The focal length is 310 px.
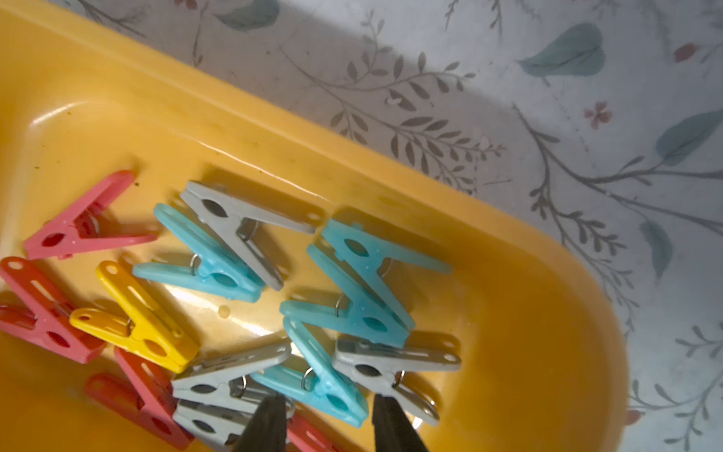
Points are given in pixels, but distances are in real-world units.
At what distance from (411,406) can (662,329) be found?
12.1 cm

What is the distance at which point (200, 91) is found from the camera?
0.232 feet

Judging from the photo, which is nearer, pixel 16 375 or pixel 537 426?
pixel 537 426

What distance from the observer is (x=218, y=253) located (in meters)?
0.128

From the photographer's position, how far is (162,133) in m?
0.130

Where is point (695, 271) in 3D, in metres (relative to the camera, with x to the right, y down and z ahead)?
(0.148, 0.020, 0.157)

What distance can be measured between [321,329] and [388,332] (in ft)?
0.101

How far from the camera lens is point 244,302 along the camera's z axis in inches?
5.60

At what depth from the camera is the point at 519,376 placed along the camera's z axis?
120mm

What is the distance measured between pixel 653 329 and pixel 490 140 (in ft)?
0.370

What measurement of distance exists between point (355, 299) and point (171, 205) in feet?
0.301

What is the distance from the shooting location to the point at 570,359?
99mm

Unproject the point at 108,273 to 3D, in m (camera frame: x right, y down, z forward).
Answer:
(-0.112, 0.019, 0.126)

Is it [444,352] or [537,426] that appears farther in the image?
[444,352]

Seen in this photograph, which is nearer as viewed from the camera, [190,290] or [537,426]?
[537,426]

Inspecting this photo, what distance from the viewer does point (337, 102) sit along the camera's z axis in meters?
0.138

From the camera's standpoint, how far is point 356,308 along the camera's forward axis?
13.5 cm
